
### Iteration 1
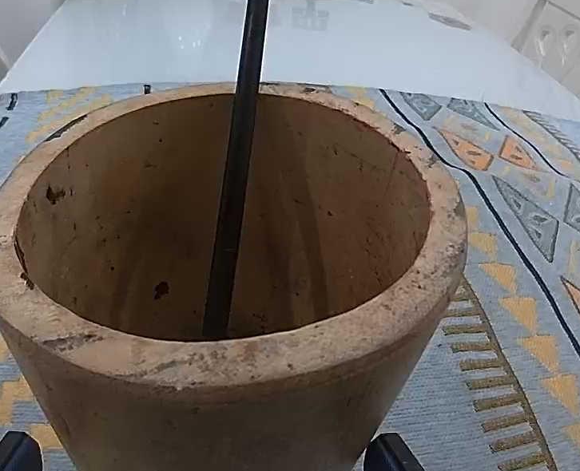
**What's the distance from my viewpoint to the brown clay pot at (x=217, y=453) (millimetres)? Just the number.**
71


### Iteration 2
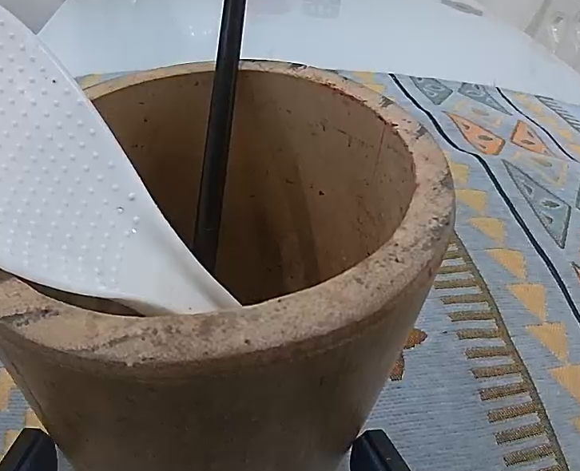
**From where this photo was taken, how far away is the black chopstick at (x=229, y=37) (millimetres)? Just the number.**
115

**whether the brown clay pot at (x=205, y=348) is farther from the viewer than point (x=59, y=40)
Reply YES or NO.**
NO.

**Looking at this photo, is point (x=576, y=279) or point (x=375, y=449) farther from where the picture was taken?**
point (x=576, y=279)

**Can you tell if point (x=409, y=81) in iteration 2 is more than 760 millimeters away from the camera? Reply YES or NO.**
NO.

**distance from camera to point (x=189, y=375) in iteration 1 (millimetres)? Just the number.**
60

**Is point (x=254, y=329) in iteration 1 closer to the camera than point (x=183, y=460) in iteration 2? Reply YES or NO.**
NO.

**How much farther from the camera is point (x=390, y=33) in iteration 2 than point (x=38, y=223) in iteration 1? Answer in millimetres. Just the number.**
509

